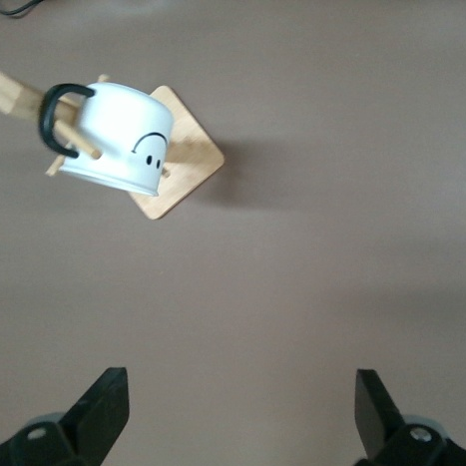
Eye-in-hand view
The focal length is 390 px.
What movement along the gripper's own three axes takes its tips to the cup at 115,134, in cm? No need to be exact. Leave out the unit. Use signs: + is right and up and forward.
[-13, 14, 20]
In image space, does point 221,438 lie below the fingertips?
yes
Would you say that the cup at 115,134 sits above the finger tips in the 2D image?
yes
